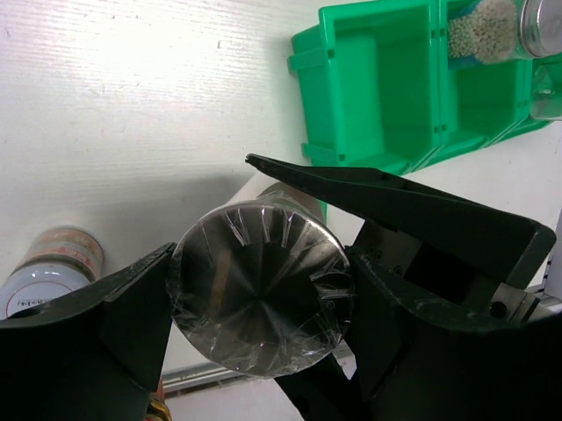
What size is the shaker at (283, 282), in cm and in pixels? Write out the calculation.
Real size ≈ 6.6 cm
Edges: (172, 312), (348, 265)
Size in the image = √((348 − 172)² + (312 − 265)²) = 182 px
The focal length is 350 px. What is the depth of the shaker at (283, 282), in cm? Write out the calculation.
Depth = focal length × real size ÷ size in the image = 350 × 6.6 ÷ 182 = 12.7 cm
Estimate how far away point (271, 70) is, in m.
0.348
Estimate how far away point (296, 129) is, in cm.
37.5
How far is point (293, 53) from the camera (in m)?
0.351
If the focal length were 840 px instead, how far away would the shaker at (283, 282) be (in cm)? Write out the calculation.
Depth = focal length × real size ÷ size in the image = 840 × 6.6 ÷ 182 = 30.5 cm
